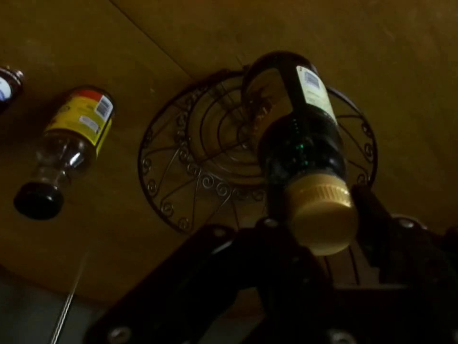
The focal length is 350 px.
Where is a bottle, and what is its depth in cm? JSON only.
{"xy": [76, 130], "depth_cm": 39.8}
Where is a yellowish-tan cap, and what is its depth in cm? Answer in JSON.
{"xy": [322, 213], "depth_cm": 15.1}
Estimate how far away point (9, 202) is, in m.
0.608
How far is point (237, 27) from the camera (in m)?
0.439
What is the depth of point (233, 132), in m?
0.528
